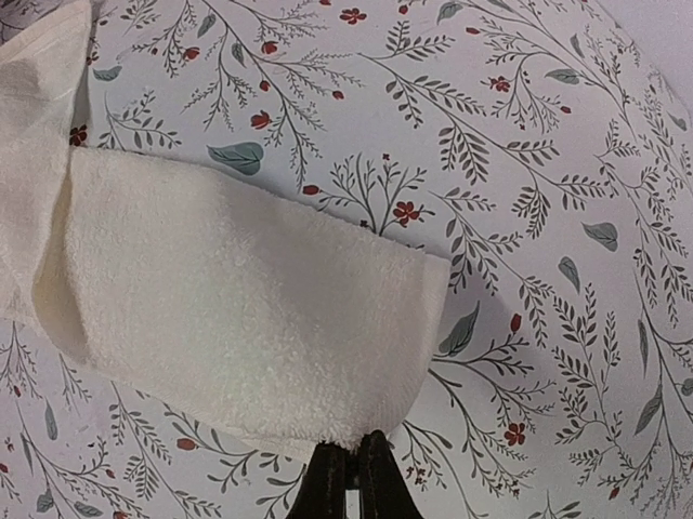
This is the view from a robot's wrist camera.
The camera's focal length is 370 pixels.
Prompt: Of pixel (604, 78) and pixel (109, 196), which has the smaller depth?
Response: pixel (109, 196)

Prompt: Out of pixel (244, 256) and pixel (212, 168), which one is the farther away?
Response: pixel (212, 168)

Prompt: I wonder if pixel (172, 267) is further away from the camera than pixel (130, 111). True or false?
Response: false

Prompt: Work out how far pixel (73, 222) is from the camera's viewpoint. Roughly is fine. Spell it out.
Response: seventeen centimetres

